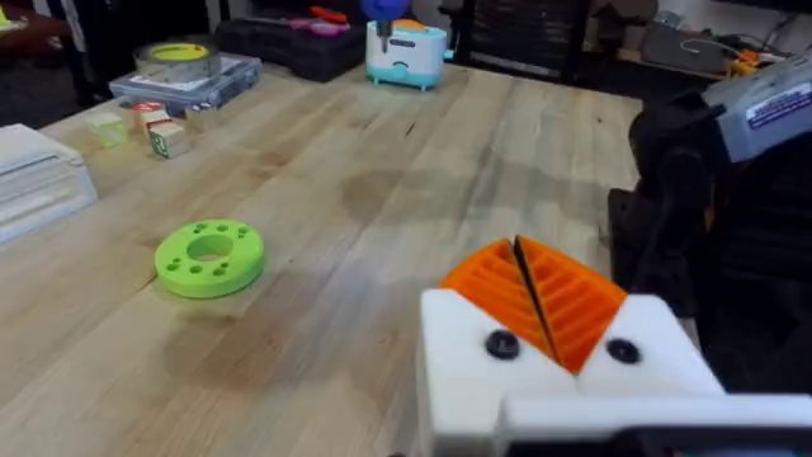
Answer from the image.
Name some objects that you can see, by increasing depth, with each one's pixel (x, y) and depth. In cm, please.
green plastic ring: [208, 258]; 41.0 cm
white plastic box: [43, 180]; 43.7 cm
wooden letter block: [169, 140]; 53.7 cm
wooden letter block: [109, 128]; 54.9 cm
wooden letter block: [149, 119]; 56.0 cm
wooden letter block: [203, 117]; 59.8 cm
yellow tape roll: [178, 61]; 63.6 cm
clear plastic organizer case: [239, 74]; 70.5 cm
toy toaster: [414, 53]; 76.2 cm
black tool case: [311, 56]; 76.3 cm
black mesh chair: [529, 38]; 160.7 cm

